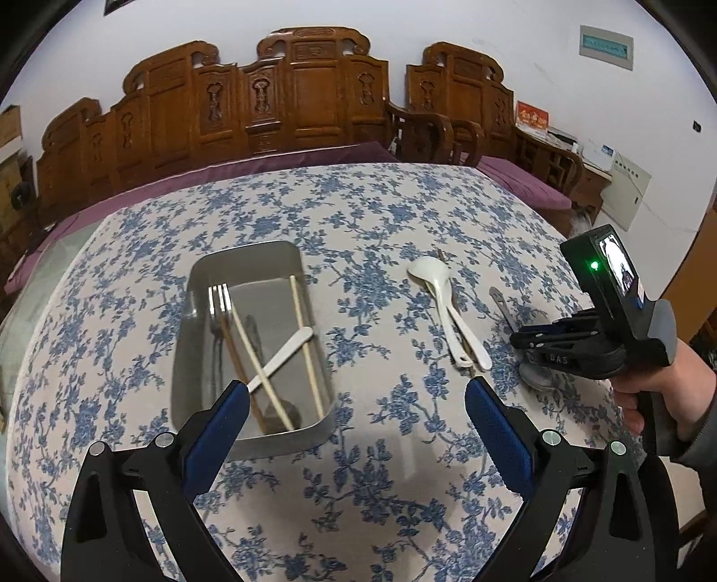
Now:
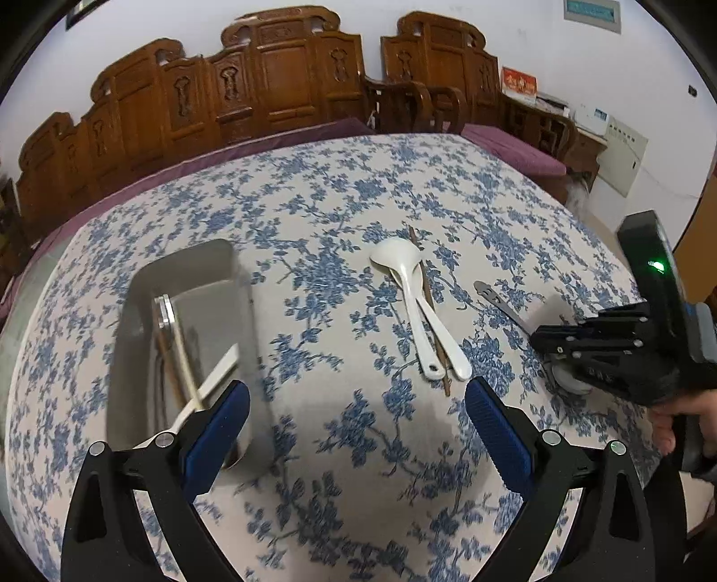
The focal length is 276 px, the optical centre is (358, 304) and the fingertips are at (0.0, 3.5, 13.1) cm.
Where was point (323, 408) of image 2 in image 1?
[375, 387]
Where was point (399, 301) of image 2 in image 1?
[432, 308]
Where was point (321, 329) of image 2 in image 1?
[370, 325]
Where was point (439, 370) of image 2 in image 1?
[468, 360]
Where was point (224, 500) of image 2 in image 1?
[282, 468]
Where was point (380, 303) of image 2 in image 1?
[418, 308]
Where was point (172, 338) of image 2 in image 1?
[230, 323]
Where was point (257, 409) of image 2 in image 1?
[320, 386]
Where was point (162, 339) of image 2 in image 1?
[224, 323]
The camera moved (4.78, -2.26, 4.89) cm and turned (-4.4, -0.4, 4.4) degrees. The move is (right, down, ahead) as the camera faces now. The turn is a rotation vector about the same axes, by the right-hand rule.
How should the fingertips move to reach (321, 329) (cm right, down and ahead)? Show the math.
Same point in image 1: (370, 325)
Lens distortion: small
Without the rotation = (370, 325) rotated by (4.4, 0.4, -4.4) degrees = (373, 303)
Shift in x = 373 - 321 = 52 px
Pixels from centre = 373 - 358 = 15 px
Depth = (focal length * move right - pixels from centre * move ahead) / shift = (276 * 4.78 - 15 * 4.89) / 52 = (1319.28 - 73.35) / 52 = 1245.93 / 52 = 24.0 cm
Right of the camera = (x - centre x) * depth / focal length = (321 - 358) * 24.0 / 276 = -3.2 cm
Down from the camera = (y - centre y) * depth / focal length = (329 - 304) * 24.0 / 276 = 2.2 cm
From the fingertips = (right, down, depth) - fingertips = (-3.2, 2.2, 24.0) - (0.0, 3.5, 13.1) = (-3.2, -1.3, 10.9) cm
Between the fingers? no
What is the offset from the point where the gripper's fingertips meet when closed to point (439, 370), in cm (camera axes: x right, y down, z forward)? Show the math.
Same point in image 1: (468, 360)
Lens distortion: small
Without the rotation = (468, 360) rotated by (4.4, 0.4, -4.4) degrees = (472, 330)
Shift in y = 330 - 370 = -40 px
Pixels from centre = 330 - 304 = 26 px
Depth = (focal length * move down - pixels from centre * move ahead) / shift = (276 * (-2.26) - 26 * 4.89) / (-40) = (-623.76 - 127.14) / (-40) = -750.9 / (-40) = 18.8 cm
Right of the camera ≈ 5.8 cm
Down from the camera ≈ 4.7 cm
From the fingertips = (right, down, depth) - fingertips = (5.8, 4.7, 18.8) - (0.0, 3.5, 13.1) = (5.8, 1.2, 5.7) cm
Between the fingers? no
